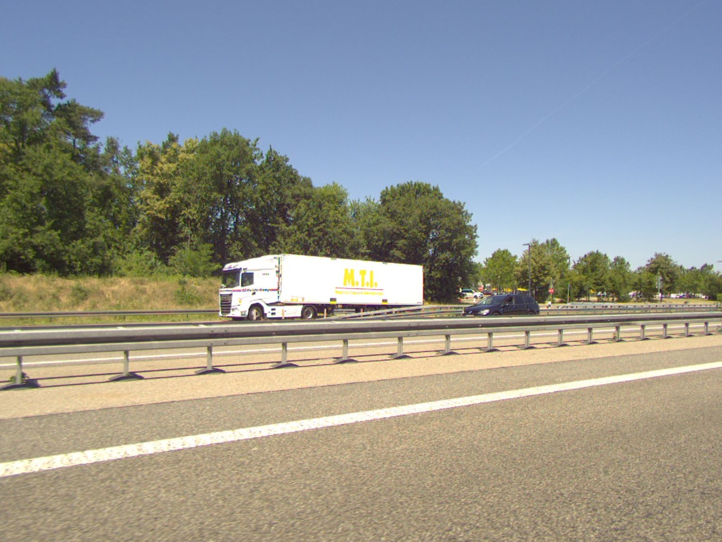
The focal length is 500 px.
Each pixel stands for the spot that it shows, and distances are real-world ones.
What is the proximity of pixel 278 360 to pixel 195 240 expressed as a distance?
4638 cm

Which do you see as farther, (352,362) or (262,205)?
(262,205)

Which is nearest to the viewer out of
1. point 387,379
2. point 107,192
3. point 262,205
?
point 387,379

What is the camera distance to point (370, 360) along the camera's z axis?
29.7ft

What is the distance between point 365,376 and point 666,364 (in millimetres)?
5972

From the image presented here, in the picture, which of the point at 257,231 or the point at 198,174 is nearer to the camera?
the point at 198,174

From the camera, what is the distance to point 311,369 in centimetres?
791

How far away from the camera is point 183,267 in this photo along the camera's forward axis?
47635 millimetres

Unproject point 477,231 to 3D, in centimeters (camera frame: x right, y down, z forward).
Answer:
(1455, -483, 6502)

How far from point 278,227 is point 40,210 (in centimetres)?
2331

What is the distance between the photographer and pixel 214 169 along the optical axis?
4421 cm

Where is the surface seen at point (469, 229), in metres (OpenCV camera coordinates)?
(13.42, -4.97, 63.95)

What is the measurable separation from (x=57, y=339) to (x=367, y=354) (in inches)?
216

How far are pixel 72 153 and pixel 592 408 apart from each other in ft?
168

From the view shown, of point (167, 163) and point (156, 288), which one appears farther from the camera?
point (167, 163)

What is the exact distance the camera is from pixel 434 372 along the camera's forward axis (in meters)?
7.95

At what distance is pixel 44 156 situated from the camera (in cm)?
3753

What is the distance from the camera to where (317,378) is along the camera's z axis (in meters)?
7.14

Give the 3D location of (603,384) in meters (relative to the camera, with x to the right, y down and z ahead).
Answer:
(3.47, 1.58, 7.53)

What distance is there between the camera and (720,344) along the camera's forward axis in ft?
43.6

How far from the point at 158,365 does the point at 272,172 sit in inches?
1793

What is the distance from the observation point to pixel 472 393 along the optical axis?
6.67 metres

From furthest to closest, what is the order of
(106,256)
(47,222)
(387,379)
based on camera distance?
(106,256) → (47,222) → (387,379)
